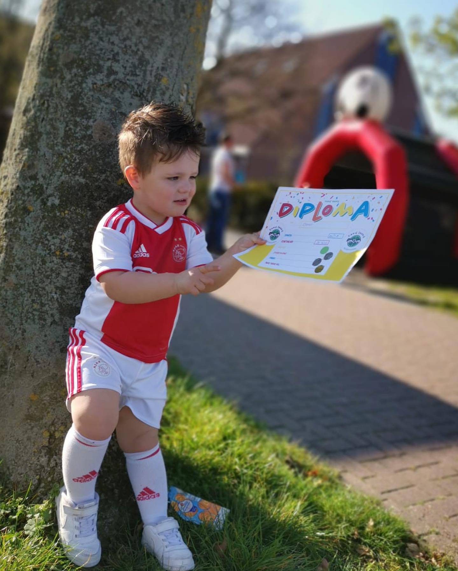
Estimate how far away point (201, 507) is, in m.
2.617
